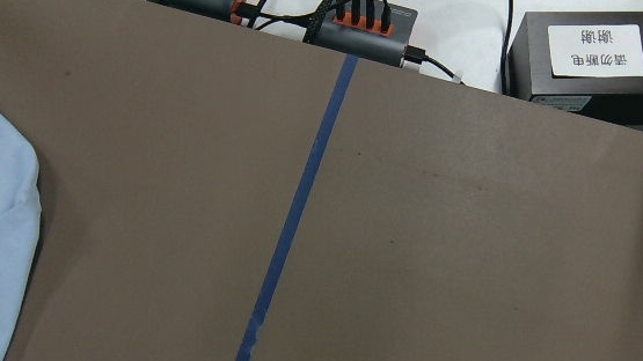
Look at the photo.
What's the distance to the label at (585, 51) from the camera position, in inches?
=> 18.4 inches
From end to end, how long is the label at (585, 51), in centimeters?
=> 8.0 centimeters
